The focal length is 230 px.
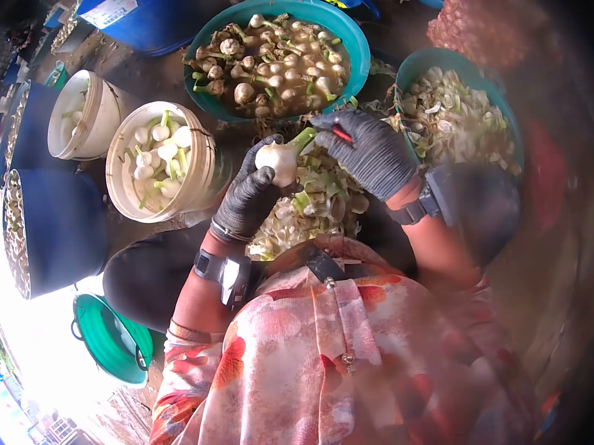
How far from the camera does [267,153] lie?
0.921 ft

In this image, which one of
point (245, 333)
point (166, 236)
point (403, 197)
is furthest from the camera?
point (166, 236)

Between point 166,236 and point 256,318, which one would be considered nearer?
point 256,318

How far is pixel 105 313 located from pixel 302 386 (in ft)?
4.29

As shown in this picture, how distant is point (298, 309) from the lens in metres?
0.21

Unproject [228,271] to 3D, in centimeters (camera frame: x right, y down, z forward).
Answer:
(-8.6, 6.3, 27.8)

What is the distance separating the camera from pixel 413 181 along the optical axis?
0.25 metres

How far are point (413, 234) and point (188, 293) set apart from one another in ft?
1.05

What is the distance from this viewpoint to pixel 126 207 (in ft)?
1.49

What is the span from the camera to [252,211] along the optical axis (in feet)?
1.00

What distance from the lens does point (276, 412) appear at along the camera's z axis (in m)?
0.13

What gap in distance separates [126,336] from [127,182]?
888 mm

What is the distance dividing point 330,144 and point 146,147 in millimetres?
507

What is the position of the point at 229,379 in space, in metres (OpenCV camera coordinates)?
(-0.058, 0.142, 0.163)

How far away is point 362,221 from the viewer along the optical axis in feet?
2.08

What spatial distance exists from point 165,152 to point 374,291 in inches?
20.96

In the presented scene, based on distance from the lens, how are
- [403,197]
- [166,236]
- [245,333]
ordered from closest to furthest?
1. [245,333]
2. [403,197]
3. [166,236]

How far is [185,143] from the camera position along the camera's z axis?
0.49 meters

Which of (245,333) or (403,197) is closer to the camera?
(245,333)

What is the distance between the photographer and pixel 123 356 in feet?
2.68

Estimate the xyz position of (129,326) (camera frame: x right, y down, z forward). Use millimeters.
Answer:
(-676, 429, 672)

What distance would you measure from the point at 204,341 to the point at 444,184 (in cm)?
36.6
